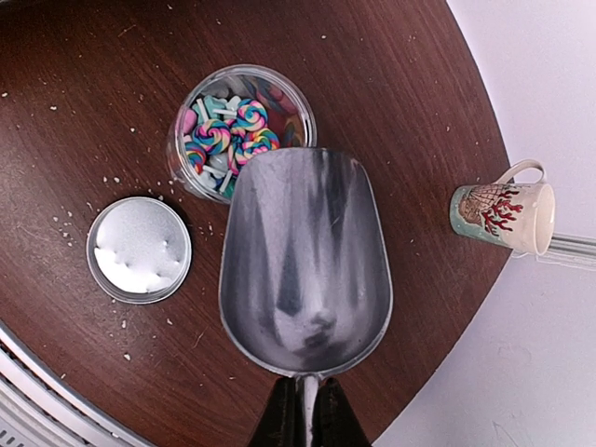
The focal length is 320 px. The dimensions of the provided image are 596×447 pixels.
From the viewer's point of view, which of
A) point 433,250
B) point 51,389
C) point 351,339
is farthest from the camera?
point 433,250

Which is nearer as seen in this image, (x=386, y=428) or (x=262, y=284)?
(x=262, y=284)

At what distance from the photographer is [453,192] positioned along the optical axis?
426 mm

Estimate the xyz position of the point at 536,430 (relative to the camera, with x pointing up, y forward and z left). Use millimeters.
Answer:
(-318, 313, -356)

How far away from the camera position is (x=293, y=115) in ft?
0.651

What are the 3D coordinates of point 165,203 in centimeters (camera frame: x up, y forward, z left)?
(1.5, 24.2, 11.2)

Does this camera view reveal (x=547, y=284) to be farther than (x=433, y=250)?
Yes

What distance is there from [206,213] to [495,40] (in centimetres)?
51.8

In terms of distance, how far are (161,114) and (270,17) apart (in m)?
0.144

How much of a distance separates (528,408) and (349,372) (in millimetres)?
320

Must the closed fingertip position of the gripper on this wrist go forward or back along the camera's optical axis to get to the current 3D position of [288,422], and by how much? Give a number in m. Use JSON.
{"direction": "back", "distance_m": 0.024}

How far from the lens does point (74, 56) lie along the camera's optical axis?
0.186 metres

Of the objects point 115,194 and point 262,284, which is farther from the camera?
point 115,194

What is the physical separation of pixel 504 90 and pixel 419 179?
280 millimetres

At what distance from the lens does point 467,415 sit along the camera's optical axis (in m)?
0.407

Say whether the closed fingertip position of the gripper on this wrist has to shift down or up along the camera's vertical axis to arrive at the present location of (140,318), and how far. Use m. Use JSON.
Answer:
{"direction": "down", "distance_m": 0.028}

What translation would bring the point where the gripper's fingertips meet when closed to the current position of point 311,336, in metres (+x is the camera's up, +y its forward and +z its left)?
(0.020, -0.002, -0.001)

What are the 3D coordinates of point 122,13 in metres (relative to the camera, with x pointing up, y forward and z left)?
(0.178, 0.199, 0.154)

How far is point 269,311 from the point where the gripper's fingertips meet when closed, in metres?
0.030

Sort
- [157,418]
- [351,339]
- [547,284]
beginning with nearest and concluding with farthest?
[351,339] → [157,418] → [547,284]

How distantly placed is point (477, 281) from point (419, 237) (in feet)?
0.663

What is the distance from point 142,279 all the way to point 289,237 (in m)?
0.190

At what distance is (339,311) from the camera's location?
0.094m

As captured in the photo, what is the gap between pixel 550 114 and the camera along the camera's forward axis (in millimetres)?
404

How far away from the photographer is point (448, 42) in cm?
40.0

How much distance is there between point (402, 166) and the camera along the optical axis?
0.367m

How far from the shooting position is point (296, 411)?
0.076 m
